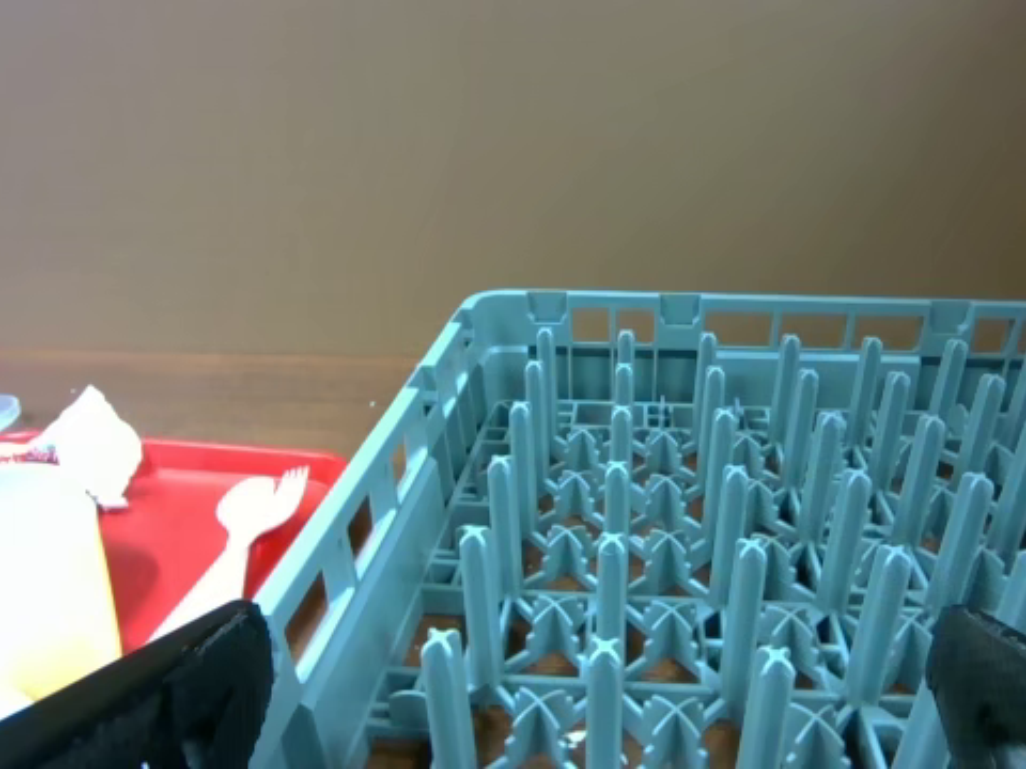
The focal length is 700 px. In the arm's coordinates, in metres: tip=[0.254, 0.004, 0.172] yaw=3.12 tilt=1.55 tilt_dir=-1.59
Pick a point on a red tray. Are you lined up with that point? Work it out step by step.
Red tray: pixel (163, 535)
Going straight down, the gripper lands: below the image
Offset right in the image ≈ -0.255 m
Offset up in the image ≈ 0.249 m
Image right, in the arm's axes = (cos(yaw), sin(yaw)) = (cos(3.12), sin(3.12)) = (-1.000, 0.022)
Image up, in the arm's axes = (-sin(yaw), cos(yaw)) = (-0.022, -1.000)
Move = offset right × image right + offset up × image up = -0.255 × (-1.000, 0.022) + 0.249 × (-0.022, -1.000) = (0.250, -0.255) m
New position = tip + move = (0.254, 0.004) + (0.250, -0.255) = (0.504, -0.251) m
Distance to move = √(0.250² + (-0.255)²) = 0.357 m
Lined up (within 0.02 m)? 0.357 ≥ 0.02, so no
